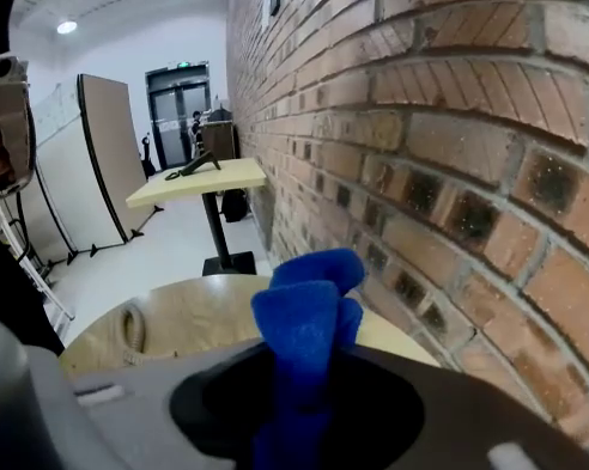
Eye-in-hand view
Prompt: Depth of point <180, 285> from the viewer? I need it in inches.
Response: 11 in or so.

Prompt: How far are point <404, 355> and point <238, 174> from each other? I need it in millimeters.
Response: It's about 863 mm.

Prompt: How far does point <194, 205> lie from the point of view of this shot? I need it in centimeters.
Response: Close to 234 cm.

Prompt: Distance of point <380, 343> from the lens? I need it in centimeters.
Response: It's 20 cm away.

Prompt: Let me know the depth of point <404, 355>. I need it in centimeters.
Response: Looks like 18 cm.

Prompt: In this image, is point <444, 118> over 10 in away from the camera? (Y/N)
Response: N.

